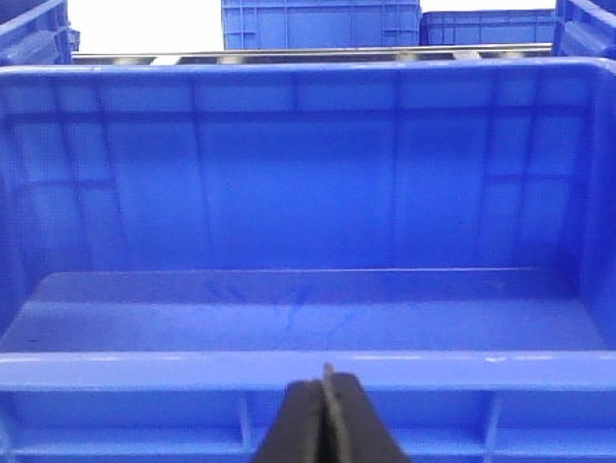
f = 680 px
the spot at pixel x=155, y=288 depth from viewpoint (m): 0.511
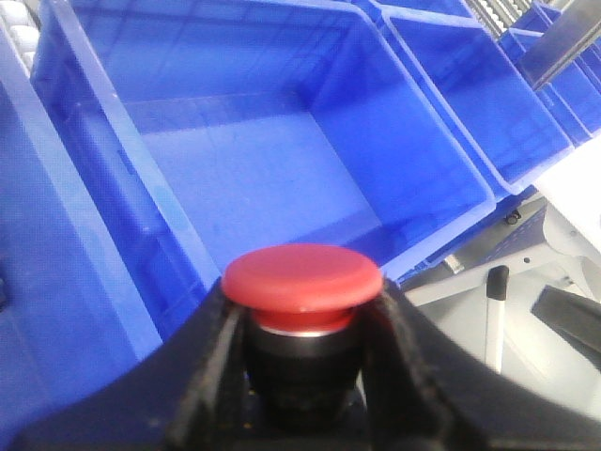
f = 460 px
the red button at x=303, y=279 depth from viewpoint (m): 0.084
